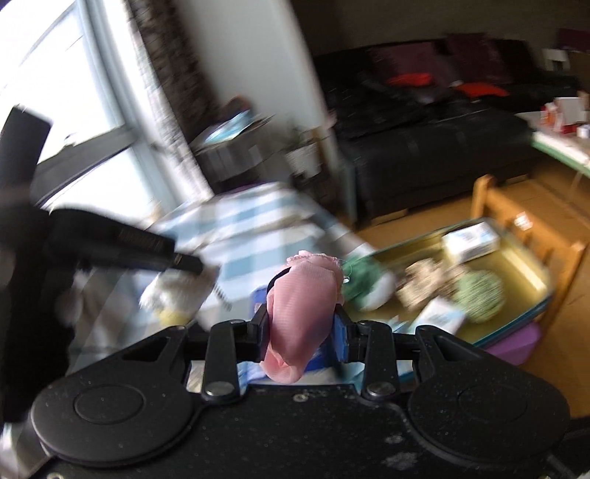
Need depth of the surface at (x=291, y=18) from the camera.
0.928 m, roughly.

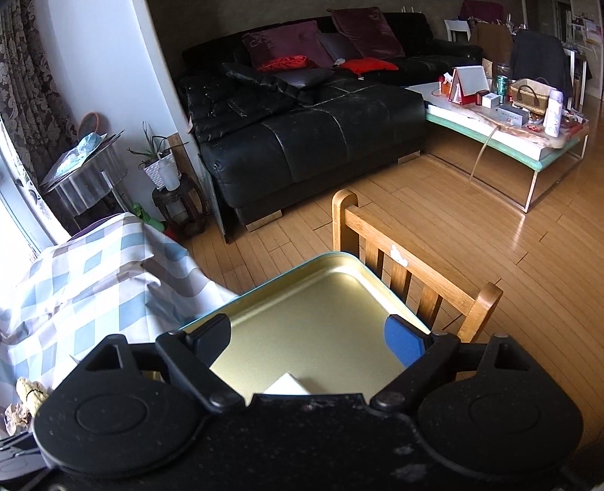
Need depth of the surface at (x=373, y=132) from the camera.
1.034 m, roughly.

